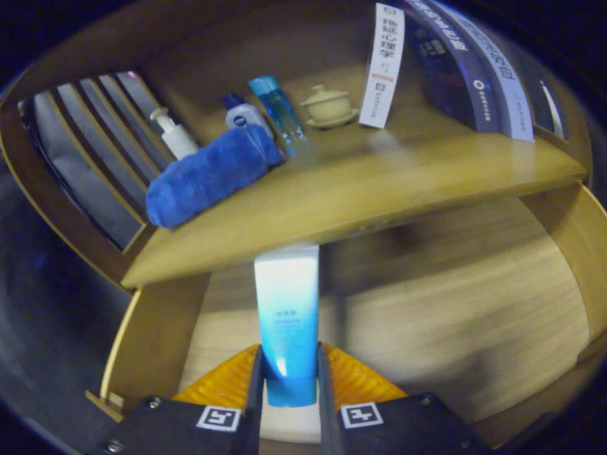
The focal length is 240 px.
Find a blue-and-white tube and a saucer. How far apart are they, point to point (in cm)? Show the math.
Blue-and-white tube: pixel (286, 313), depth ≈ 13.1 cm
Saucer: pixel (331, 123), depth ≈ 29.4 cm
Offset across the image ≈ 27.2 cm
Depth offset = 29.4 - 13.1 = 16.3 cm
Total distance = √(offset across the image² + depth offset²) = √(27.2² + 16.3²) = 31.7 cm
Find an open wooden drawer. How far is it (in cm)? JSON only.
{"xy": [473, 334], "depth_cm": 16.3}
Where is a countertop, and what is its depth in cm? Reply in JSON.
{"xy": [372, 197], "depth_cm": 15.8}
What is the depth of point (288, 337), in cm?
12.8
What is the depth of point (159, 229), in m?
0.284
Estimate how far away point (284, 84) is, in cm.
31.4
